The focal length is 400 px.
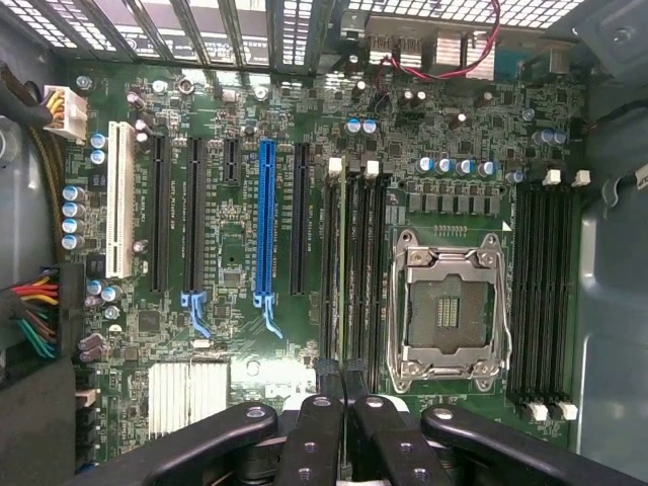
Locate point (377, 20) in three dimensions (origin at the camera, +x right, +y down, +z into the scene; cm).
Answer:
(2.9, -12.1, 21.2)

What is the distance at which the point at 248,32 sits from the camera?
195mm

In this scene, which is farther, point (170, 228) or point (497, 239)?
point (497, 239)

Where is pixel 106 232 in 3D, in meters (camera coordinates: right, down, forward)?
(-0.119, -0.008, 0.218)

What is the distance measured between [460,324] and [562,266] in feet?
0.25

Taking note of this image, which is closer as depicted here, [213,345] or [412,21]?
[412,21]

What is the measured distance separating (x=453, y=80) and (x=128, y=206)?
204 mm

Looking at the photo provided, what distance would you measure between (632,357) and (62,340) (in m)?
0.32

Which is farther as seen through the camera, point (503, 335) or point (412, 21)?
point (503, 335)

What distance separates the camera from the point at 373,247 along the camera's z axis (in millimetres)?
247

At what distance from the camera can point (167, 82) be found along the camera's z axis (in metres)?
0.23

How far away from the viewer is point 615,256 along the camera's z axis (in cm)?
24.4

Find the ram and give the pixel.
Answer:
[342, 273]

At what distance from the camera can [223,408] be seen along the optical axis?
23.5 centimetres

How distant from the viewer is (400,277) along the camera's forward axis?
0.819 feet

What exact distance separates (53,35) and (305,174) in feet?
0.48

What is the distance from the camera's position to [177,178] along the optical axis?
235 mm

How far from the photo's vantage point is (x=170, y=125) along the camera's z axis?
0.23 m
